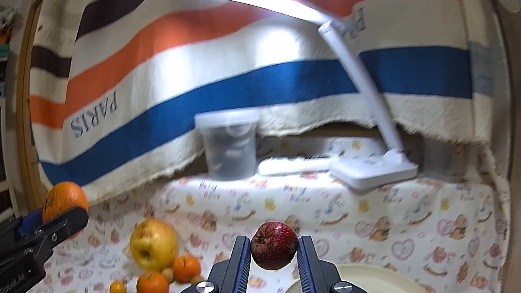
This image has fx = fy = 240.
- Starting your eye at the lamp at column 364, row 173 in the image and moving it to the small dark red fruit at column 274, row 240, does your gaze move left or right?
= left
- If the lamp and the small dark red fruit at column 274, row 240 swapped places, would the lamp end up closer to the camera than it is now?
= yes
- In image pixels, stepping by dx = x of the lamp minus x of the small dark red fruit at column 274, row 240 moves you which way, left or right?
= right
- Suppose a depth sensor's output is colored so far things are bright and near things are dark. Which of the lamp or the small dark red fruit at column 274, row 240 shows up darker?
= the small dark red fruit
